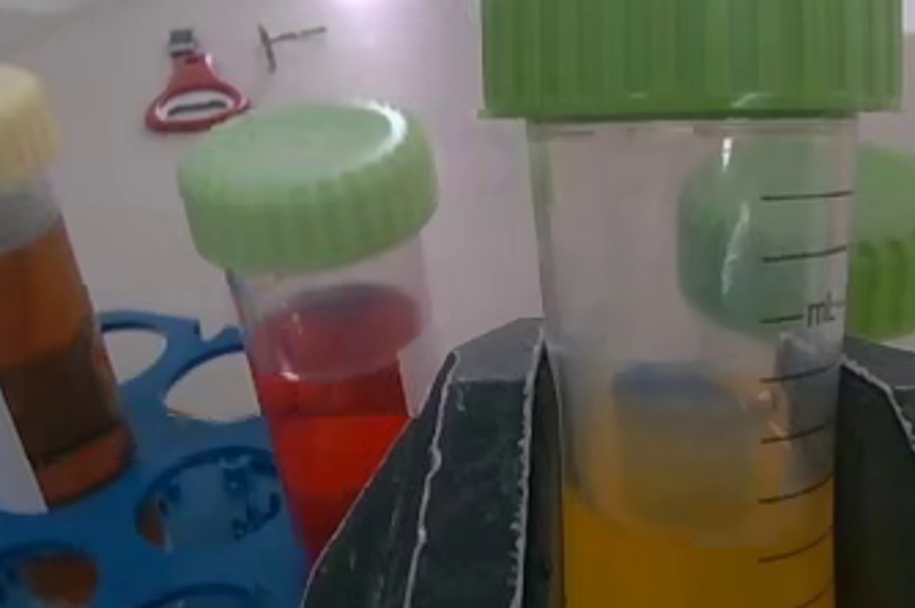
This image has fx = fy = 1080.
Teleop here, how wide is the green cap at pixel <310, 187> so I can set the jaws, in mm? Answer in a sentence.
Answer: The width of the green cap at pixel <310, 187> is 35 mm.
